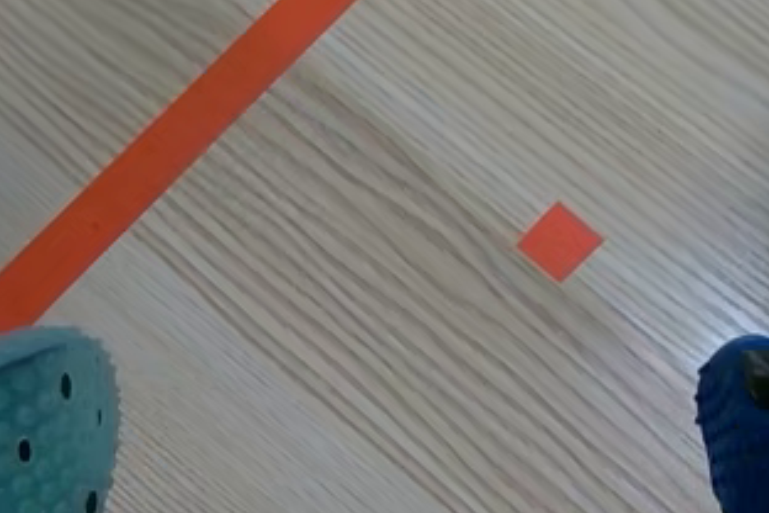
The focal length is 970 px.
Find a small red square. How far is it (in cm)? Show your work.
Location: (563, 240)
Edge pixels: (537, 265), (579, 220)
Span in the image = √((579 - 537)² + (265 - 220)²) = 62 px
True span ≈ 2.0 cm
Depth = focal length · true span / span in the image = 970 · 2.0 / 62 = 31.3 cm
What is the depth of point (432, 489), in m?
0.292
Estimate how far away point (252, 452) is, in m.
0.293
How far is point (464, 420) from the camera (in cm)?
29.7
